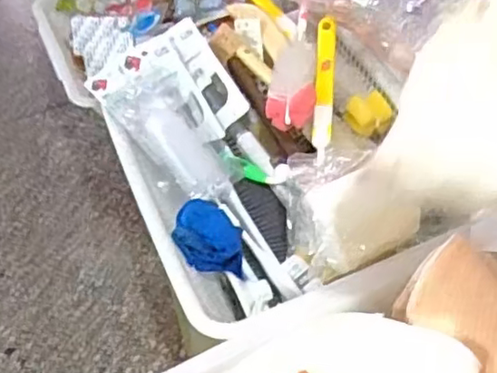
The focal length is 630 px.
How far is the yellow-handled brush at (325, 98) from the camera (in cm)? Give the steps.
Edges: (327, 16), (320, 163)
Actual size across the line of sight: about 17.9 cm
Apparent size = sqrt((327 - 320)^2 + (163 - 16)^2) = 147 px
Depth = focal length * actual size / apparent size = 630 * 17.9 / 147 = 76.7 cm
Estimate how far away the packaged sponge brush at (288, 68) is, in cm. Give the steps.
Edges: (305, 3), (285, 131)
Actual size across the line of sight: about 16.1 cm
Apparent size = sqrt((305 - 285)^2 + (131 - 3)^2) = 130 px
Depth = focal length * actual size / apparent size = 630 * 16.1 / 130 = 78.0 cm
